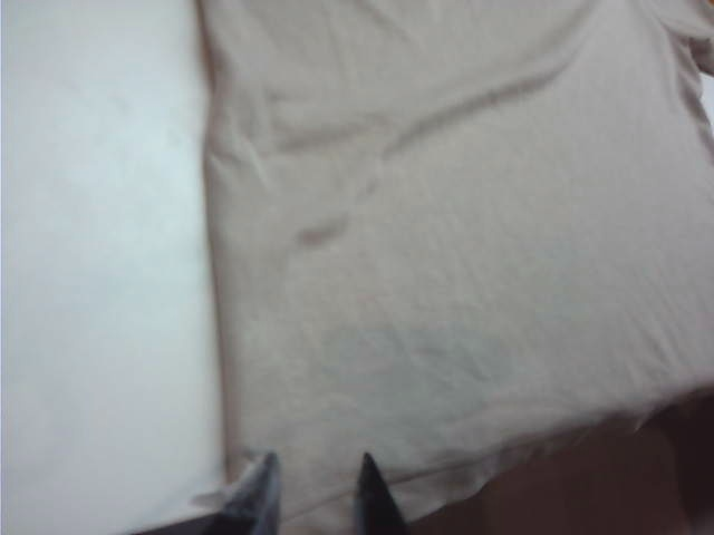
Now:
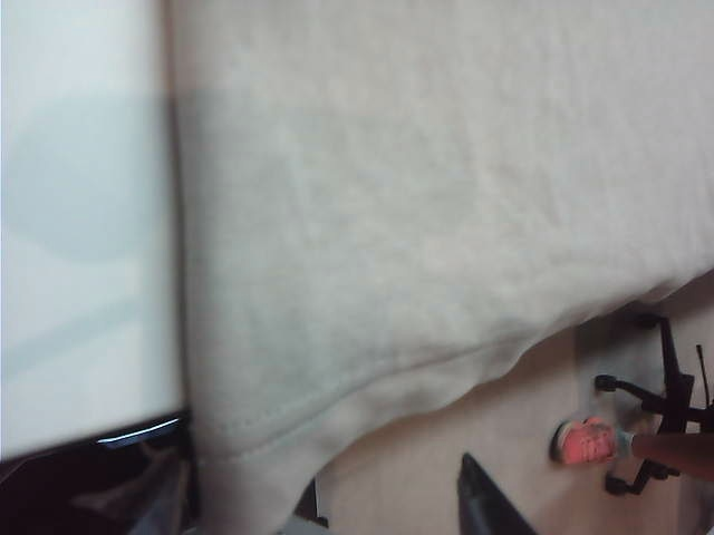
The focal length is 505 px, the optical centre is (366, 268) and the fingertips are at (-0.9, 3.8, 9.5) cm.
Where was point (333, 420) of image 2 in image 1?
[318, 517]
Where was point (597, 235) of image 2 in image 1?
[522, 383]
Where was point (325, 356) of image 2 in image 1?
[307, 475]
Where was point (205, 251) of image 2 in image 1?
[236, 419]
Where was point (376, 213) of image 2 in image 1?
[337, 388]
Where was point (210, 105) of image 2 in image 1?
[237, 349]
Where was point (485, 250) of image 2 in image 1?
[422, 403]
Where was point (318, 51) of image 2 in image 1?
[294, 311]
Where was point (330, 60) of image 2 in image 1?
[302, 314]
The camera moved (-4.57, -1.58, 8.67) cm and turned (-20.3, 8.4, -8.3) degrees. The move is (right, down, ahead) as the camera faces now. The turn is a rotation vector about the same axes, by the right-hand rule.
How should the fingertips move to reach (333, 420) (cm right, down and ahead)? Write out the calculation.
Match in image 1: (318, 517)
Lens distortion: small
Corrected for the turn = (318, 517) rotated by (20.3, -8.4, 8.3) degrees = (229, 311)
Shift in y = 311 − 420 = -109 px
Pixels from centre = 311 − 268 = 43 px
Depth = (focal length × move down − pixels from centre × move ahead) / shift = (505 × (-1.58) − 43 × 8.67) / (-109) = (-797.9 − 372.81) / (-109) = -1170.71 / (-109) = 10.7 cm
Right of the camera = (x − centre x) × depth / focal length = (333 − 366) × 10.7 / 505 = -0.7 cm
Down from the camera = (y − centre y) × depth / focal length = (420 − 268) × 10.7 / 505 = 3.2 cm
Offset = (right, down, depth) − fingertips = (-0.7, 3.2, 10.7) − (-0.9, 3.8, 9.5) = (0.2, -0.6, 1.2) cm
Is that point where the fingertips would close? maybe
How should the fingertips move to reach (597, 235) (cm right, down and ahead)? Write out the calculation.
Match in image 1: (522, 383)
Lens distortion: small
Corrected for the turn = (522, 383) rotated by (20.3, -8.4, 8.3) degrees = (436, 216)
Shift in x = 436 − 597 = -161 px
Pixels from centre = 436 − 366 = 70 px
Depth = (focal length × move right − pixels from centre × move ahead) / shift = (505 × (-4.57) − 70 × 8.67) / (-161) = (-2307.85 − 606.9) / (-161) = -2914.75 / (-161) = 18.1 cm
Right of the camera = (x − centre x) × depth / focal length = (597 − 366) × 18.1 / 505 = 8.3 cm
Down from the camera = (y − centre y) × depth / focal length = (235 − 268) × 18.1 / 505 = -1.2 cm
Offset = (right, down, depth) − fingertips = (8.3, -1.2, 18.1) − (-0.9, 3.8, 9.5) = (9.2, -5.0, 8.6) cm
Is that point where the fingertips would close? no
